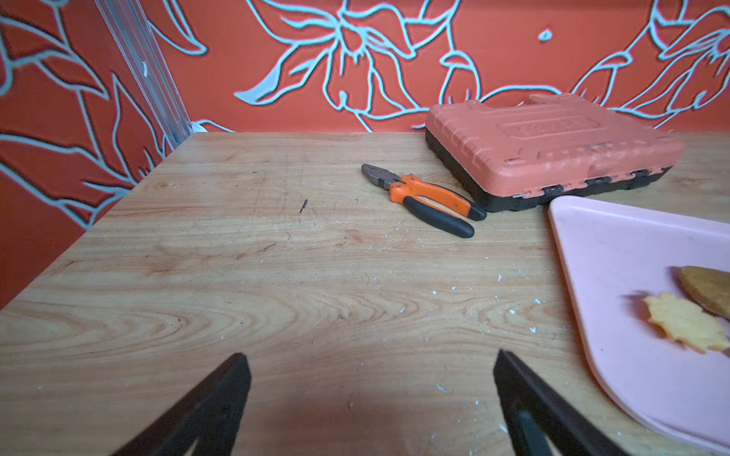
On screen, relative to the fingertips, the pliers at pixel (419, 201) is higher.
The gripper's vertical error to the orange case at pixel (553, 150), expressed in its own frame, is 2.5 cm up.
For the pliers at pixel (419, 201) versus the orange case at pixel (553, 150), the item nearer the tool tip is the pliers.
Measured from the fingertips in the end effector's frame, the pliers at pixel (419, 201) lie 5.6 cm right, 2.4 cm down and 20.4 cm forward.
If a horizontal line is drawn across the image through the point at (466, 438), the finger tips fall above it.
